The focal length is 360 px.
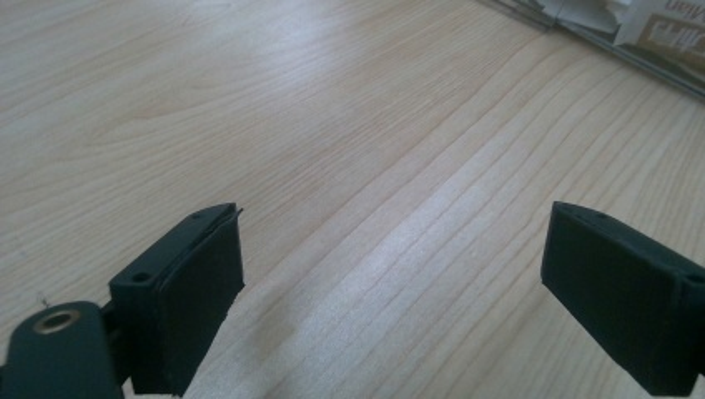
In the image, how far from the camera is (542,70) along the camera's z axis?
189 mm

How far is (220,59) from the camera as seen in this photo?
19.2 centimetres

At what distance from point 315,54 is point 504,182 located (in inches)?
4.67

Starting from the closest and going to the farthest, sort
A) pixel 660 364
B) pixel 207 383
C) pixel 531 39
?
1. pixel 660 364
2. pixel 207 383
3. pixel 531 39

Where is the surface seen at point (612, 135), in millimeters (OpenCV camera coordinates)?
(121, -30, 166)

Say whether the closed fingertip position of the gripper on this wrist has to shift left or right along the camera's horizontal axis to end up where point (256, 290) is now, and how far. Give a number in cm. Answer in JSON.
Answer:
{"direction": "left", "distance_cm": 4.4}

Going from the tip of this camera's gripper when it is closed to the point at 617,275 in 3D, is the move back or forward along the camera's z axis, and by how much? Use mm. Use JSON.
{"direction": "back", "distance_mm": 41}

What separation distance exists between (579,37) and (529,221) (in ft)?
0.44

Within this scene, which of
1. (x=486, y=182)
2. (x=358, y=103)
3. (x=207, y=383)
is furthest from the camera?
(x=358, y=103)

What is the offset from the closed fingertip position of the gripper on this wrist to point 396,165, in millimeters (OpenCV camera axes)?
(9, -22, 43)

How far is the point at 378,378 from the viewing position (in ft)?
0.37

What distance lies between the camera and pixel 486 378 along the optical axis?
114mm

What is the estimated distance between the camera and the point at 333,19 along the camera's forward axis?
0.21m

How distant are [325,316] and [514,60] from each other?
16.6cm

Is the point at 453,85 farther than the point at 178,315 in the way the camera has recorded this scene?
Yes

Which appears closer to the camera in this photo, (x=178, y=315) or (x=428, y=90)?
(x=178, y=315)

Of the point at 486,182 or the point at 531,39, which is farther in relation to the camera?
the point at 531,39

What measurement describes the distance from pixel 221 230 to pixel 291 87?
0.382 feet

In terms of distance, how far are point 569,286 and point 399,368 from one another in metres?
0.06

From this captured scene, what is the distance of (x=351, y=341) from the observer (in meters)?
0.12

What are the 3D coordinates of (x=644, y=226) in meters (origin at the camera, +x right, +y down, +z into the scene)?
(0.115, 0.011, 0.142)

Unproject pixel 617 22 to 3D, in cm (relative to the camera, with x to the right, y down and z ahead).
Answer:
(13.4, -9.0, 18.1)

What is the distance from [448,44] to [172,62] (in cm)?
15.0

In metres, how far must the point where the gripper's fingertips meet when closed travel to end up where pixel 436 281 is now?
0.03

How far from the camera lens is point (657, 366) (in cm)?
6.5

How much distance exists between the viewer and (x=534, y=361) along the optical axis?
0.12 meters

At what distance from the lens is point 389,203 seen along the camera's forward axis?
146 millimetres
